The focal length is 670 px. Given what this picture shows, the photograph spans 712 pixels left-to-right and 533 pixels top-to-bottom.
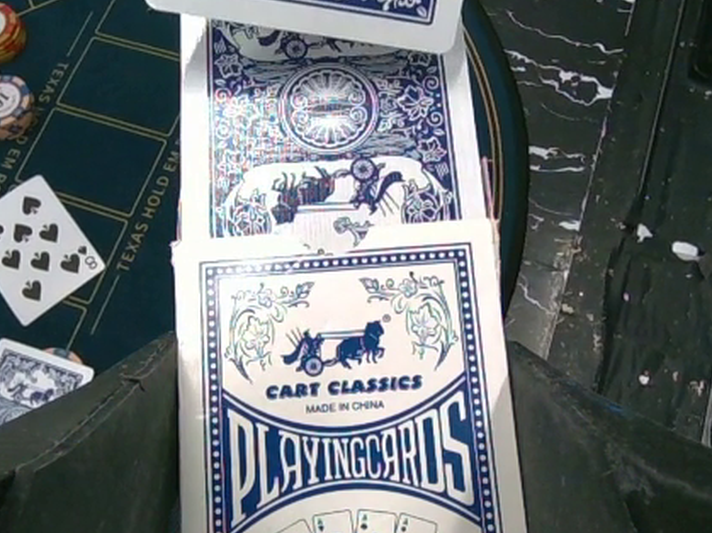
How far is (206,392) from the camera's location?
0.417ft

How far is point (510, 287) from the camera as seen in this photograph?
16.59 inches

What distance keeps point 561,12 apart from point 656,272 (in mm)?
206

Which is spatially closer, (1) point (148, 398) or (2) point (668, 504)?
(2) point (668, 504)

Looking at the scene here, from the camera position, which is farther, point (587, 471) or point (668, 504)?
point (587, 471)

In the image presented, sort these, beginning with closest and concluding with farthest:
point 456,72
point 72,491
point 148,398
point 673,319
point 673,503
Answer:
point 673,503 < point 72,491 < point 148,398 < point 456,72 < point 673,319

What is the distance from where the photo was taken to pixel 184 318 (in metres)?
0.131

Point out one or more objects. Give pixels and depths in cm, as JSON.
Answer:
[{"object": "blue-and-white playing card box", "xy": [357, 471], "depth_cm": 12.3}]

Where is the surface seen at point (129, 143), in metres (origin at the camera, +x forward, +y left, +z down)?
(0.459, 0.156, -0.085)

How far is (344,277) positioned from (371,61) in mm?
50

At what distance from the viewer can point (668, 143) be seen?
0.458 meters

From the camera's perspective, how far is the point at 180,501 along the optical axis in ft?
0.400

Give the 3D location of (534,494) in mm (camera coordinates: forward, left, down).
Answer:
(119, -32, 41)

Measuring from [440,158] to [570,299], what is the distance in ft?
1.018

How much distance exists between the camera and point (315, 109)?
0.145 m

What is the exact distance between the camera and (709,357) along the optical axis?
409 mm

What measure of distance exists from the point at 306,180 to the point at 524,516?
78 millimetres

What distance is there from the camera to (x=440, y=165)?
0.141 m
